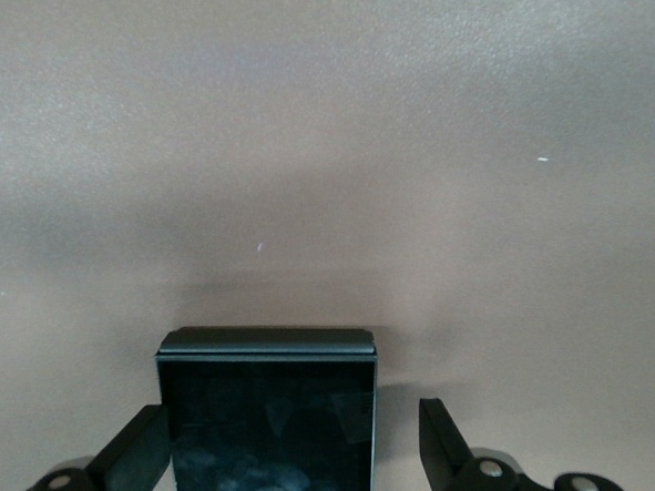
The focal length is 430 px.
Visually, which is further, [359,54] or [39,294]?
[39,294]

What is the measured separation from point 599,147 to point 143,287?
15.7 cm

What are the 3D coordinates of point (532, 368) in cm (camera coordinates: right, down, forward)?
(7.5, 4.5, 15.6)

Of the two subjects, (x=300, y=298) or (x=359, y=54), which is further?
(x=300, y=298)

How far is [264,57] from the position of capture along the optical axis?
128 millimetres

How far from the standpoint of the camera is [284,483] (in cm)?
14.7

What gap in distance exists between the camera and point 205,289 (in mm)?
148

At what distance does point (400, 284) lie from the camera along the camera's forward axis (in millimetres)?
147

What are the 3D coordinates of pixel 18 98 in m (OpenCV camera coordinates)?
(-0.096, -0.046, 0.132)

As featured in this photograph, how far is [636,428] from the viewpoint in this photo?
163 millimetres

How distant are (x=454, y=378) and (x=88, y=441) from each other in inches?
5.68

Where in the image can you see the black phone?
(269,417)

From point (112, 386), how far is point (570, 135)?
0.181 metres

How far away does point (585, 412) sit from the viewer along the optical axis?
0.161 metres

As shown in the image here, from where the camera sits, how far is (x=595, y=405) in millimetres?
160

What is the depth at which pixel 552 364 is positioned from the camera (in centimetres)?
15.6

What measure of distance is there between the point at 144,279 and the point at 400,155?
9.6 centimetres
